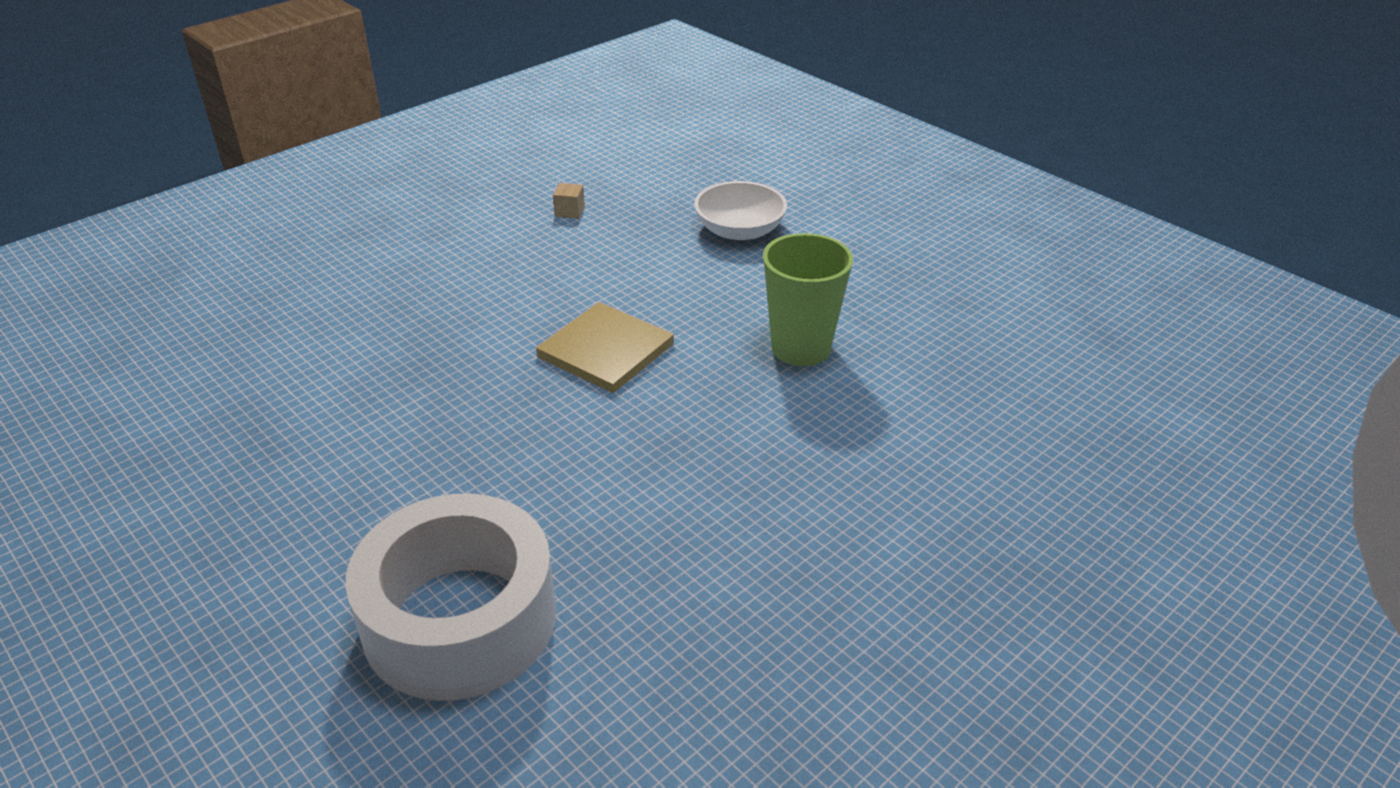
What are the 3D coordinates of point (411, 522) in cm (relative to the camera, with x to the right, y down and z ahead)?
(-16.7, 7.5, 63.7)

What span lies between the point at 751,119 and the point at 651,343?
0.415 meters

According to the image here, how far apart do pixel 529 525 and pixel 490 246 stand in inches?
15.44

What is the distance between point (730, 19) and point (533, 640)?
276.2cm

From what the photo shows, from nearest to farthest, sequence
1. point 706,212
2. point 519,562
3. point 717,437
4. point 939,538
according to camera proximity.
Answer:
point 519,562 < point 939,538 < point 717,437 < point 706,212

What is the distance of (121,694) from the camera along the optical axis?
60.2cm

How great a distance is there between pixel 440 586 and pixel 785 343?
311 mm

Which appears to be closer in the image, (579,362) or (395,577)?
(395,577)

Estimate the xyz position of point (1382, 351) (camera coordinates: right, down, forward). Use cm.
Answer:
(52.5, -3.3, 84.5)

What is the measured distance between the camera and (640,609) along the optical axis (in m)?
0.649

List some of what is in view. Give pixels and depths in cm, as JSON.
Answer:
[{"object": "block", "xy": [568, 200], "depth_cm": 98.4}, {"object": "cup", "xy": [805, 300], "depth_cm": 78.2}]

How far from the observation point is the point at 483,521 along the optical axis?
2.102 ft

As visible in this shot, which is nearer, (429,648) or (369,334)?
(429,648)

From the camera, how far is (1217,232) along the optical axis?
2.212 m

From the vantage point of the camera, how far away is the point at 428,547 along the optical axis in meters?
0.650

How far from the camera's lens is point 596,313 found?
0.865 m

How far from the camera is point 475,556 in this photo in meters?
0.663

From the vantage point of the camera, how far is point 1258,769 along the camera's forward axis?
56.8 cm
